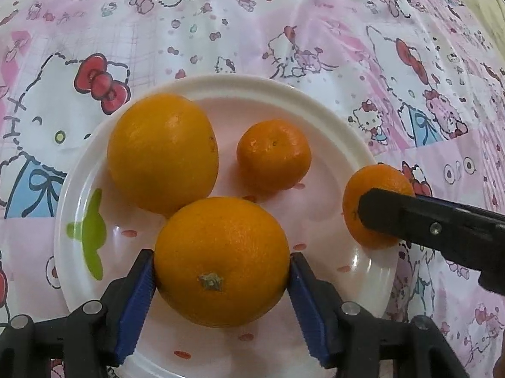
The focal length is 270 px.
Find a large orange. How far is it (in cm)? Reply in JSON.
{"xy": [222, 250], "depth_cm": 9.6}
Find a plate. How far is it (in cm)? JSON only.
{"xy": [261, 364], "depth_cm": 12.3}
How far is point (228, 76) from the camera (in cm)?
16.2
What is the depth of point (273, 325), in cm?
13.9
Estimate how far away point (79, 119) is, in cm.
15.7
